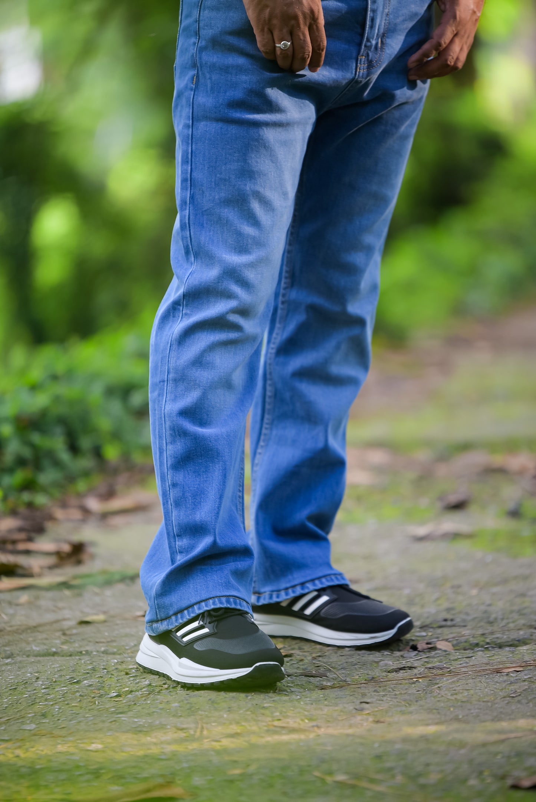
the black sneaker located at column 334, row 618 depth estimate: 7 feet
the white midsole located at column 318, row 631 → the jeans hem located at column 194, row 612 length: 1 foot
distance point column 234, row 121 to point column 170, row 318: 1 foot
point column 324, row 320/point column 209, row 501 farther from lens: point column 324, row 320
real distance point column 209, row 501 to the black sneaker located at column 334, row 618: 1 foot
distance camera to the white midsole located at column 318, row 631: 7 feet
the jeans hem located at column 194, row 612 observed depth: 6 feet
